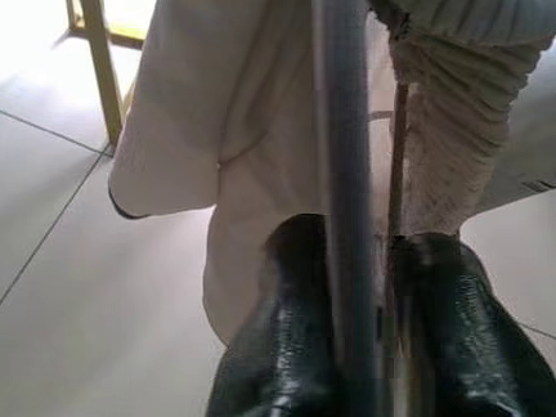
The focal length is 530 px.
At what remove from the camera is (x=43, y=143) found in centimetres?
89.1

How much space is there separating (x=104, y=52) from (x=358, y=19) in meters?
0.745

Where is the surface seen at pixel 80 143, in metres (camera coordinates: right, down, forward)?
(-0.329, -0.109, 0.892)

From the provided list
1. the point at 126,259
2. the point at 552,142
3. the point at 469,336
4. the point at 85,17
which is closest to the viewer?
the point at 469,336

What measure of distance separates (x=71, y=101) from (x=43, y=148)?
9.7 cm

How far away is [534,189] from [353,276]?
0.940 feet

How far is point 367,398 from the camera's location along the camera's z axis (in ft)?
0.214

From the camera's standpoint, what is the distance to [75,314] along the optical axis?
805 mm

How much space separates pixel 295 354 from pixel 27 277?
85.3 cm

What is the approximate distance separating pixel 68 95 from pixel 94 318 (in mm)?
387

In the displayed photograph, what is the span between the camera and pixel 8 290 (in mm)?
813

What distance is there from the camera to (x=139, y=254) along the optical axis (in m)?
0.837

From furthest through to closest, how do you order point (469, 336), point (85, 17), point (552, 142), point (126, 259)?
1. point (126, 259)
2. point (85, 17)
3. point (552, 142)
4. point (469, 336)

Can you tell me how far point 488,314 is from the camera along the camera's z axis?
6.6 cm

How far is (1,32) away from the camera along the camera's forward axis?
3.148 feet

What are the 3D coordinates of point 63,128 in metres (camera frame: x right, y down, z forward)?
(-0.360, -0.136, 0.901)

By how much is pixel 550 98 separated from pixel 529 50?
17.0 centimetres

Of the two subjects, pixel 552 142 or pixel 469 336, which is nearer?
pixel 469 336

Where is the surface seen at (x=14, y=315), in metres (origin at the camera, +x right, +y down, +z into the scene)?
(-0.387, 0.158, 0.801)

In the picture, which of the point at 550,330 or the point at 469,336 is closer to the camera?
the point at 469,336

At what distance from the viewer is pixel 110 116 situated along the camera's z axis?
847 millimetres

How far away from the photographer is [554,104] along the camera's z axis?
25.1 centimetres
